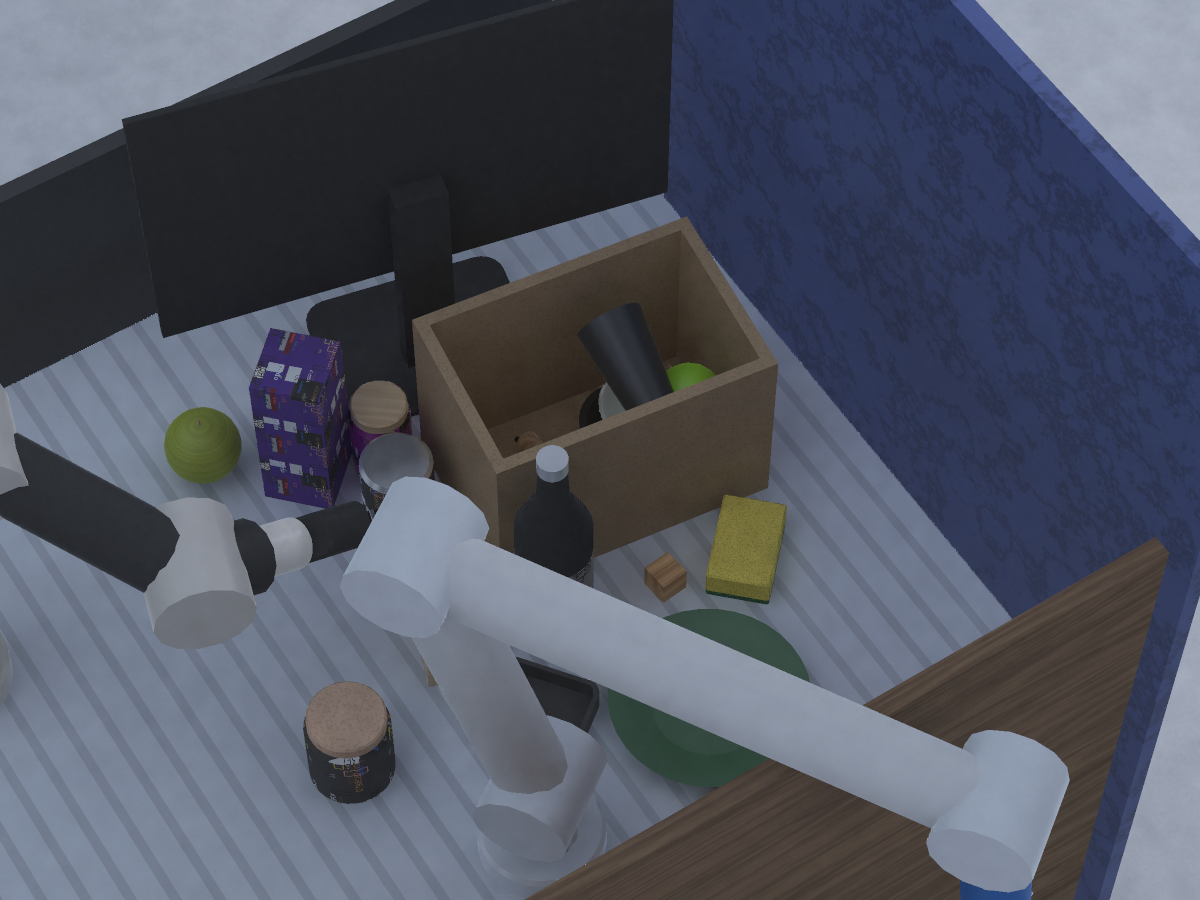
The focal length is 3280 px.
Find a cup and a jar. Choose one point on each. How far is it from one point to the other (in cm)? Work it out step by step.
Cup: at (626, 355), depth ≈ 321.8 cm
Jar: at (349, 742), depth ≈ 307.6 cm
Difference in the image plane ≈ 45.1 cm
Depth difference = 321.8 - 307.6 = 14.2 cm
Distance = sqrt(difference in the image plane^2 + depth difference^2) = sqrt(45.1^2 + 14.2^2) = 47.3 cm
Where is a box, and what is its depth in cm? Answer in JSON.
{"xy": [301, 418], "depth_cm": 321.5}
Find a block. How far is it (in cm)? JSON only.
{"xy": [665, 577], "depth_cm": 326.5}
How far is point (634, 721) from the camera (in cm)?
319.4
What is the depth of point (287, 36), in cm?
488.5
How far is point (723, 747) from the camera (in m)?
3.187
